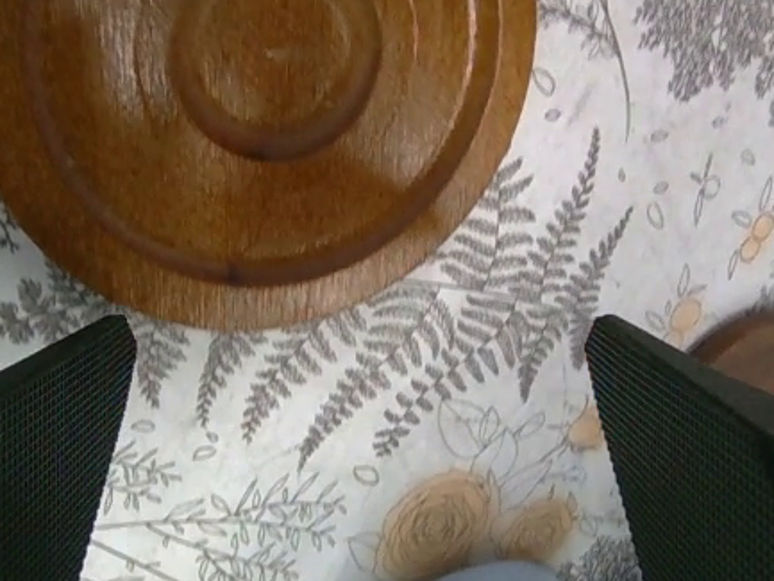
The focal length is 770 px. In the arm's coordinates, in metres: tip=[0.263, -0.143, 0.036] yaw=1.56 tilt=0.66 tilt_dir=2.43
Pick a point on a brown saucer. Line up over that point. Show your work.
Brown saucer: at (240, 4)
Spot straight below the gripper: (332, 294)
Gap right in the image ≈ -0.015 m
Gap up in the image ≈ 0.059 m
Image right, in the arm's axes = (cos(yaw), sin(yaw)) = (cos(1.56), sin(1.56)) = (0.011, 1.000)
Image up, in the arm's axes = (-sin(yaw), cos(yaw)) = (-1.000, 0.011)
Move = gap right × image right + gap up × image up = -0.015 × (0.011, 1.000) + 0.059 × (-1.000, 0.011) = (-0.059, -0.014) m
Target = tip + move = (0.263, -0.143) + (-0.059, -0.014) = (0.204, -0.157) m
Length of the move = √((-0.059)² + (-0.014)²) = 0.061 m
Already lined up (within 0.02 m)? 0.061 ≥ 0.02, so no
